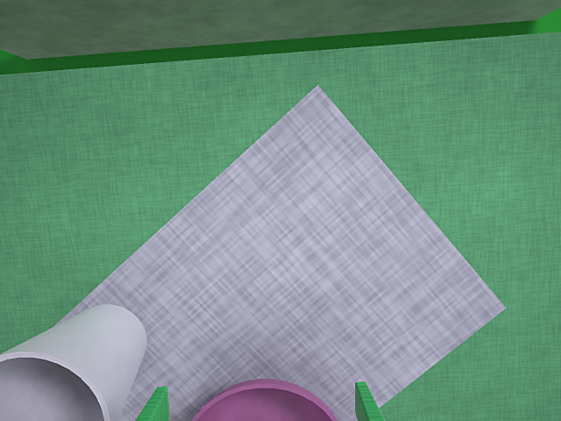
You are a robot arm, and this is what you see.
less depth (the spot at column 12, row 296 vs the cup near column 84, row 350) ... The cup near column 84, row 350.
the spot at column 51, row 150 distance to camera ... 25.5 centimetres.
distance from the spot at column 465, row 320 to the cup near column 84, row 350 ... 25.0 centimetres.
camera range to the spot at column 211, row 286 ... 26.9 centimetres.
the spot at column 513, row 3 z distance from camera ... 89.6 centimetres.
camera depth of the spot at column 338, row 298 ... 27.1 centimetres.
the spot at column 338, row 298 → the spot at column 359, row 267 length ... 2.8 centimetres.
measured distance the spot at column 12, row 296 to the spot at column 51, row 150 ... 11.0 centimetres.
